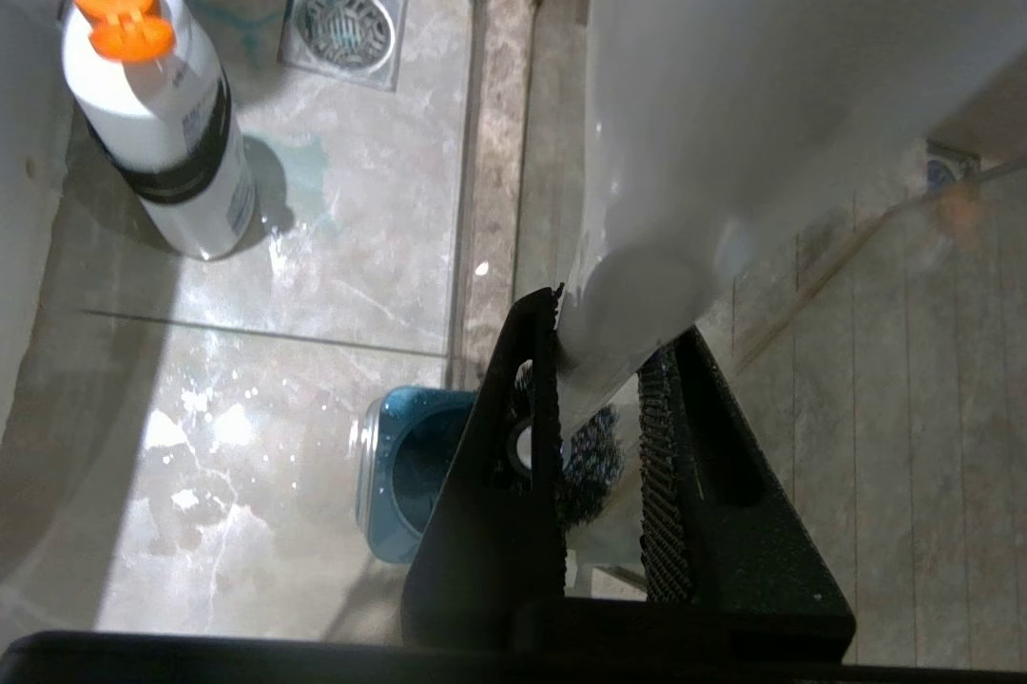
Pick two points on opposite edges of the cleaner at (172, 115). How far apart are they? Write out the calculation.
Physical size ≈ 7.3 cm
Opposite edges: (103, 151), (228, 87)
Size in the image = √((228 − 103)² + (151 − 87)²) = 140 px
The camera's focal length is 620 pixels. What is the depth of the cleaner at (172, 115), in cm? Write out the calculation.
Distance from the camera = focal length × physical size / size in the image = 620 × 7.3 / 140 = 32.3 cm
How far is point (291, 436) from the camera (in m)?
0.491
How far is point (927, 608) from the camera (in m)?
0.634
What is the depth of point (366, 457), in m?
0.379
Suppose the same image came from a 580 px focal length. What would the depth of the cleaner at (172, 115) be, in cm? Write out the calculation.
Distance from the camera = focal length × physical size / size in the image = 580 × 7.3 / 140 = 30.2 cm
